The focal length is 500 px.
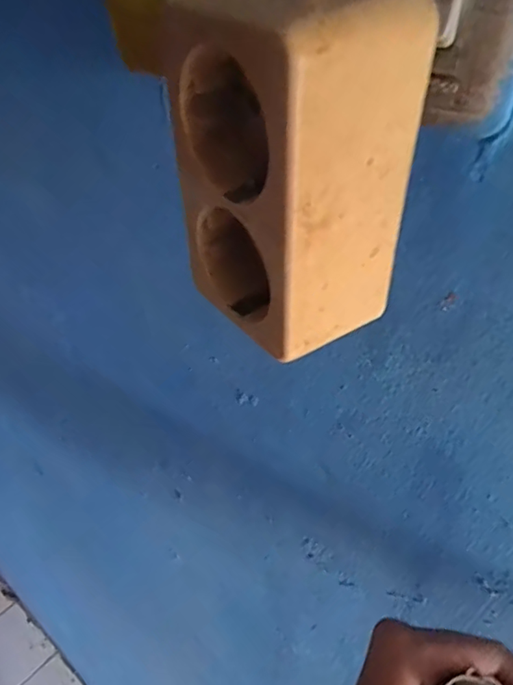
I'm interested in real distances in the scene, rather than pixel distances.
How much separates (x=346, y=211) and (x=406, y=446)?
0.149 m

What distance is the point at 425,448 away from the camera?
0.236m

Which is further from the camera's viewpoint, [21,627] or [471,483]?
[21,627]

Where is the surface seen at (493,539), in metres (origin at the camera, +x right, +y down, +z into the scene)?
(0.108, 0.089, 0.233)

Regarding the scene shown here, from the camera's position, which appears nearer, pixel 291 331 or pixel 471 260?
pixel 291 331

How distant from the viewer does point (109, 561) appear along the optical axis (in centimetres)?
128.0

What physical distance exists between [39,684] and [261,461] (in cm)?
135.7

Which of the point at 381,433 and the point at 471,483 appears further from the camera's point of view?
the point at 381,433

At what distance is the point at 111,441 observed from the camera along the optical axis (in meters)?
1.217

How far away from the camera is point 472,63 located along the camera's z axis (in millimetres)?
147

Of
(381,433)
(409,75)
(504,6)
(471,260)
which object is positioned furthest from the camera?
(381,433)

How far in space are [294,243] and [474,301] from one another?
0.097 meters

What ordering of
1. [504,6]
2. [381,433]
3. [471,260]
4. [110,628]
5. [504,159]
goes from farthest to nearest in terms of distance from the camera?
1. [110,628]
2. [381,433]
3. [471,260]
4. [504,159]
5. [504,6]

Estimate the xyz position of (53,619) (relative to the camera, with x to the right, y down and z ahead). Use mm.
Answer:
(-541, 736, 1350)

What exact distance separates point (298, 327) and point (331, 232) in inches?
1.19

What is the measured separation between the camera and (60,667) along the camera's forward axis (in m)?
1.318

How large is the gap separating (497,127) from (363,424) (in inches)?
5.85

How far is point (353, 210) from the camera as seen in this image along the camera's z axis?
0.430 ft

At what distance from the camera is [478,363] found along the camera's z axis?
7.88 inches

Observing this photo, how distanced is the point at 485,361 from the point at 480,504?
73mm

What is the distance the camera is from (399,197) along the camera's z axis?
139 mm

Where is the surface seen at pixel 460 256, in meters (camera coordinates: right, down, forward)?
(0.075, -0.032, 0.187)

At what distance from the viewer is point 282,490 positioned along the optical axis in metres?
0.329
